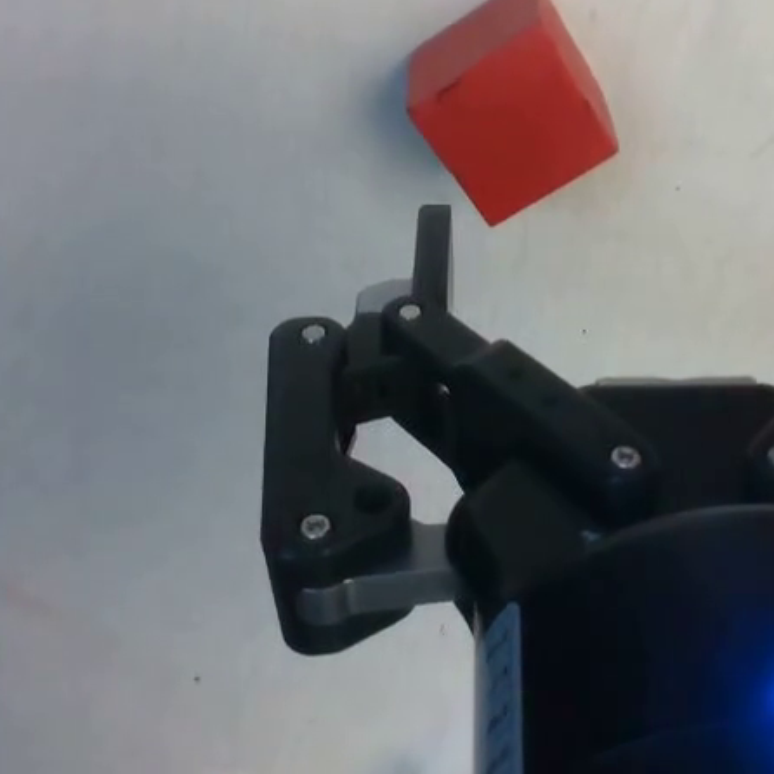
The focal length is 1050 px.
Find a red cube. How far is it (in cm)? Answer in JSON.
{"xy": [504, 98], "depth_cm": 32.4}
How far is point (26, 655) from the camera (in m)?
0.540
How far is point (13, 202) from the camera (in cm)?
39.2
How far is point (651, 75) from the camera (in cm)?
37.4
